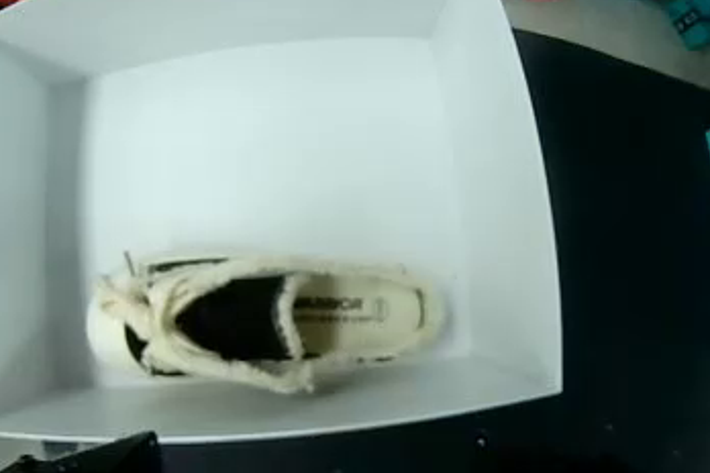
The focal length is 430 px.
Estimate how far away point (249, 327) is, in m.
0.279
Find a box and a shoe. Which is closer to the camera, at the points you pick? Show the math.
Box: at (323, 94), depth ≈ 33.9 cm
Shoe: at (264, 321), depth ≈ 27.9 cm
Depths: 27.9 < 33.9
Answer: shoe
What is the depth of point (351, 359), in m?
0.285
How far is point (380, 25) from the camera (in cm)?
31.8
